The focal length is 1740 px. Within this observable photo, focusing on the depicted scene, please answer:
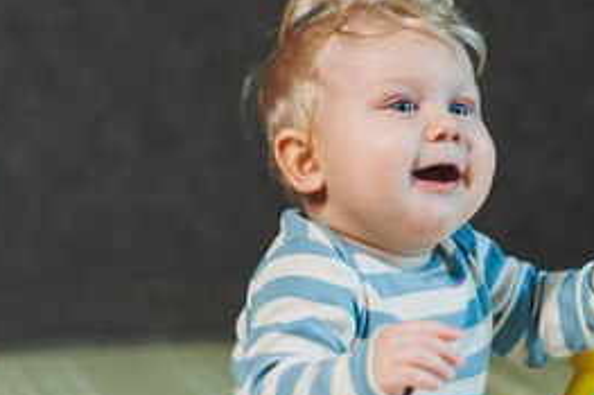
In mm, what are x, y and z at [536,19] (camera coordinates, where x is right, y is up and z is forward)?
(300, 223, 2193)

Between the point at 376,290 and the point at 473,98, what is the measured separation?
145mm

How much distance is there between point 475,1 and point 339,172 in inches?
42.5

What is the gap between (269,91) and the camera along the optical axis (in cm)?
118

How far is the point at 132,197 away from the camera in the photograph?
209 centimetres

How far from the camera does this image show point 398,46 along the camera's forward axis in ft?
3.71

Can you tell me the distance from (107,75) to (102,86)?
14 millimetres

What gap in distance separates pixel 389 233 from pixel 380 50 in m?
0.12

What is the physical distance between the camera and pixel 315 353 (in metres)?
1.06

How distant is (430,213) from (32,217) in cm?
103

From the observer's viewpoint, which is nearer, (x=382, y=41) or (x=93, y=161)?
(x=382, y=41)

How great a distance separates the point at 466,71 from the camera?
1153 millimetres

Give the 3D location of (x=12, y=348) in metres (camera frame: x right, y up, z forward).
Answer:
(-0.33, -0.17, 2.00)

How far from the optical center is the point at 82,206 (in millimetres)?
2074

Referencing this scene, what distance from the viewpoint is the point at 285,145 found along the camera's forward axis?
115 cm

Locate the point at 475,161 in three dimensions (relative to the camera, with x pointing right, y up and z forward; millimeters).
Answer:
(116, 23, 1133)

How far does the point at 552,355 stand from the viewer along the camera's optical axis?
123 cm

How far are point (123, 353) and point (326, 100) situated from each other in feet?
3.05

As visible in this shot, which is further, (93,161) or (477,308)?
(93,161)

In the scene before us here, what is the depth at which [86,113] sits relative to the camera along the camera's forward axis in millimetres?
2059
